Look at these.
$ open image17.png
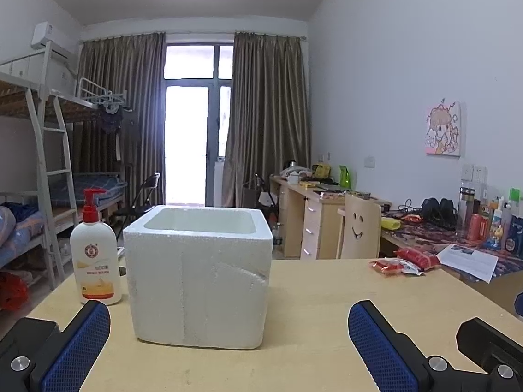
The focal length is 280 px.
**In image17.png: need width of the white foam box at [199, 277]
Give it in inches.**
About 6.6in

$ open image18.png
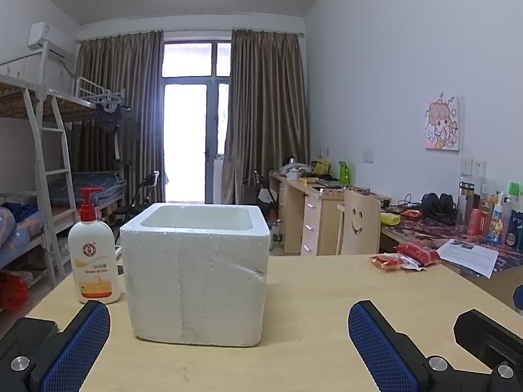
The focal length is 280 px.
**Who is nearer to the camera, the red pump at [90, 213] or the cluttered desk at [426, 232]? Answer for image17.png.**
The red pump

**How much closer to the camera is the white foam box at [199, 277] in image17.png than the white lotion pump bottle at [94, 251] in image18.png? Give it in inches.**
3.3in

